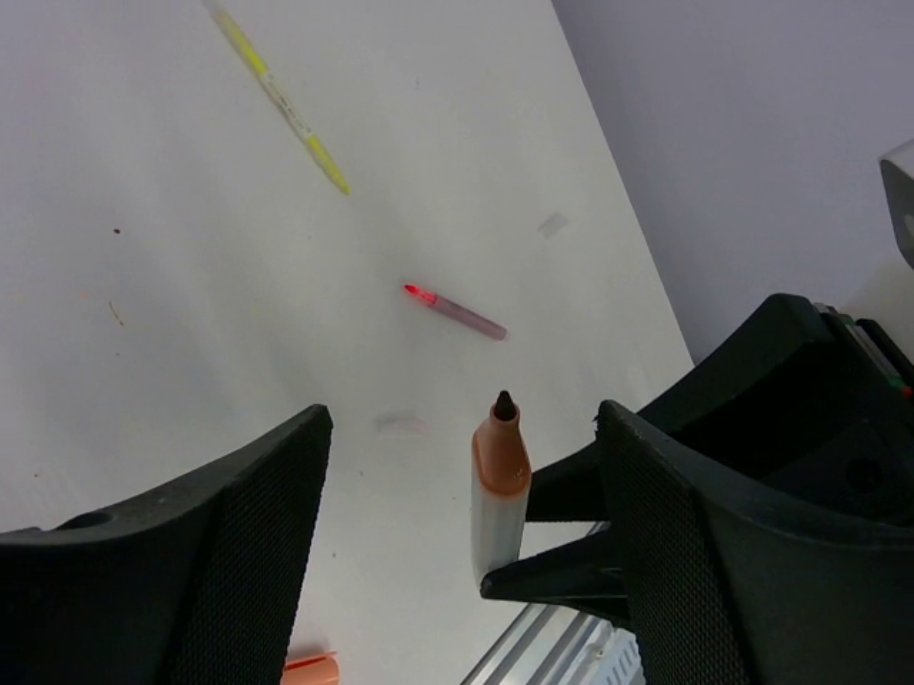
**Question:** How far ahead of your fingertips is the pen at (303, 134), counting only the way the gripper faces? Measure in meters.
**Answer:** About 0.273 meters

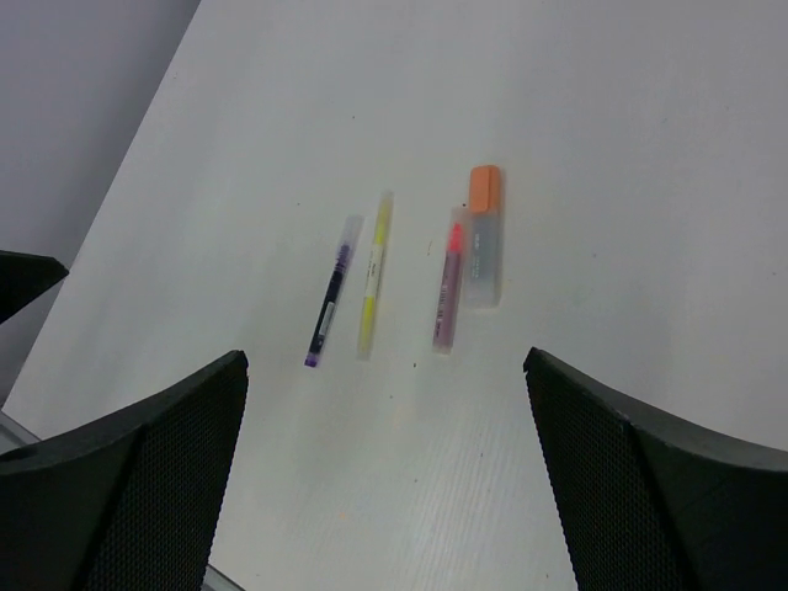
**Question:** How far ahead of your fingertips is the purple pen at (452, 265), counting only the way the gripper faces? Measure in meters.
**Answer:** About 0.181 meters

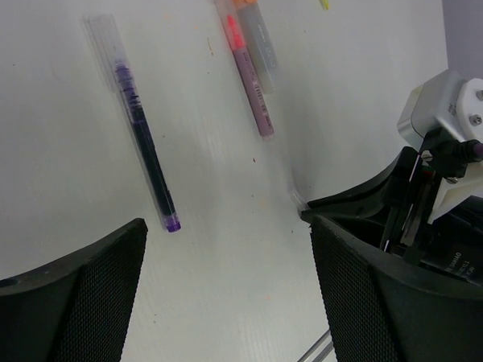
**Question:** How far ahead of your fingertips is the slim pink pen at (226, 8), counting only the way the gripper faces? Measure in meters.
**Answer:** About 0.183 meters

